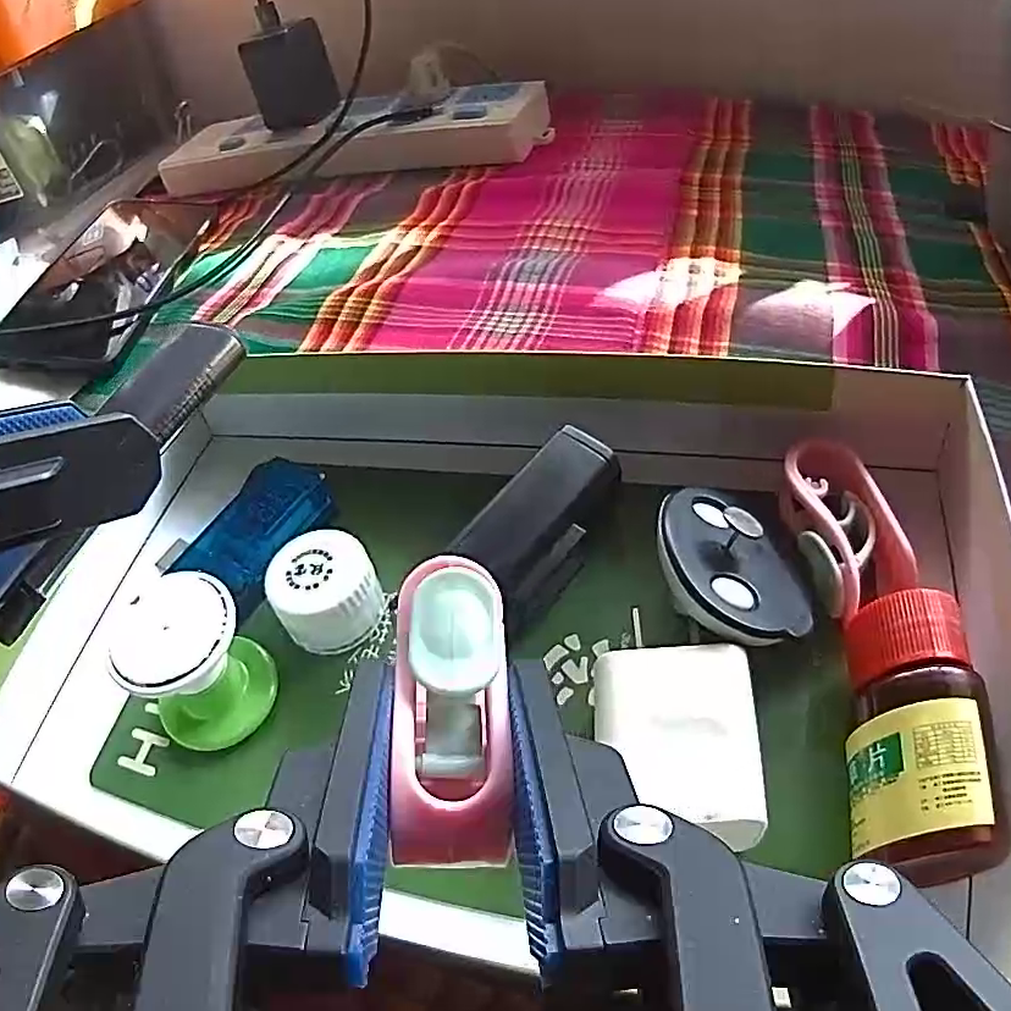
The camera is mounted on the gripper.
* **the pink clip at <448, 818> width across:** 0.018 m.
* **more remote of the box at <34, 713> and the pink clip at <448, 818>:** The box.
